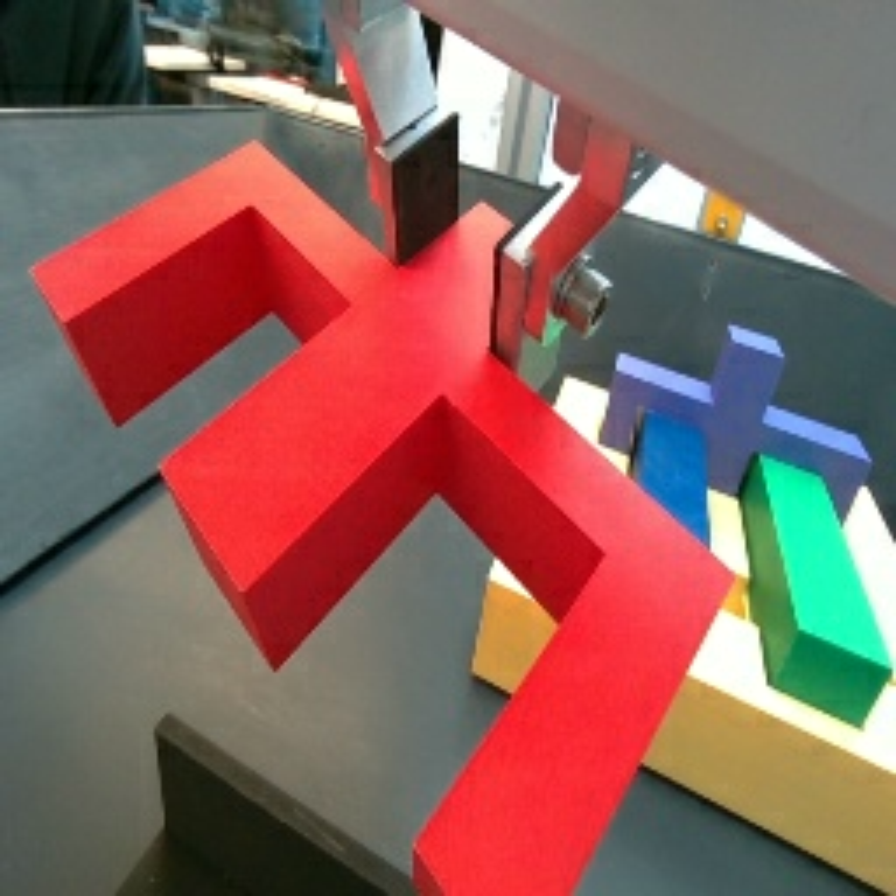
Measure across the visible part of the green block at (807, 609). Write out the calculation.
True size ≈ 14.1 cm
Endpoints: (753, 459), (848, 722)
Size in the image = √((848 - 753)² + (722 - 459)²) = 280 px
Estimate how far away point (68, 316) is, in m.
0.129
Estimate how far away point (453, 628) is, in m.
0.319
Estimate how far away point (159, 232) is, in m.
0.145
